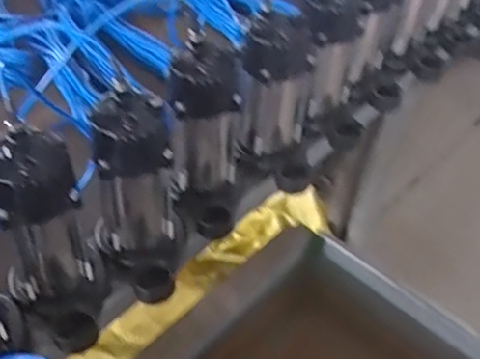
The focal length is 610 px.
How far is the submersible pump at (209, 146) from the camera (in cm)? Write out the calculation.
Endpoints: (201, 31), (201, 235)
Actual size ≈ 28.1 cm
Size in the image = 235 - 31 = 204 px
Distance from the camera = focal length × actual size / size in the image = 610 × 28.1 / 204 = 84.0 cm
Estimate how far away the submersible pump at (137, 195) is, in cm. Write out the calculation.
Endpoints: (118, 90), (149, 303)
Actual size ≈ 26.2 cm
Size in the image = √((149 - 118)² + (303 - 90)²) = 215 px
Distance from the camera = focal length × actual size / size in the image = 610 × 26.2 / 215 = 74.3 cm
